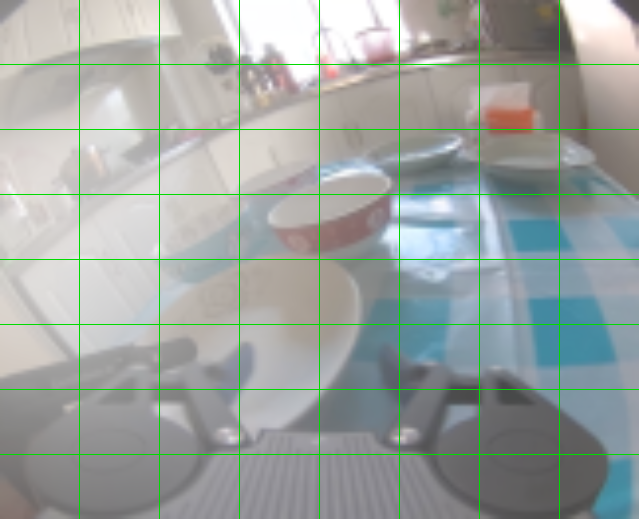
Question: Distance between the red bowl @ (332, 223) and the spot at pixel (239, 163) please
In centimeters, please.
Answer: around 143.1 cm

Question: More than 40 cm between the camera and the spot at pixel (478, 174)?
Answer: no

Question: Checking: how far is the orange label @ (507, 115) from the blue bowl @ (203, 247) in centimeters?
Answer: around 46.8 cm

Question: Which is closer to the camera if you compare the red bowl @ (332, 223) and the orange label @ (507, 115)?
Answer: the red bowl

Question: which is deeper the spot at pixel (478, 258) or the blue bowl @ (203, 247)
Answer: the blue bowl @ (203, 247)

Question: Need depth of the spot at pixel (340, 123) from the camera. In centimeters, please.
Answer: around 117.9 cm

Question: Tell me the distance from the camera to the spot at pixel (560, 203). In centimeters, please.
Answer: around 21.6 cm

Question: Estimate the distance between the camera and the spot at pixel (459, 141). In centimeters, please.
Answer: around 39.5 cm

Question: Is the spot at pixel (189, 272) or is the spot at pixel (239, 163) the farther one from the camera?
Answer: the spot at pixel (239, 163)

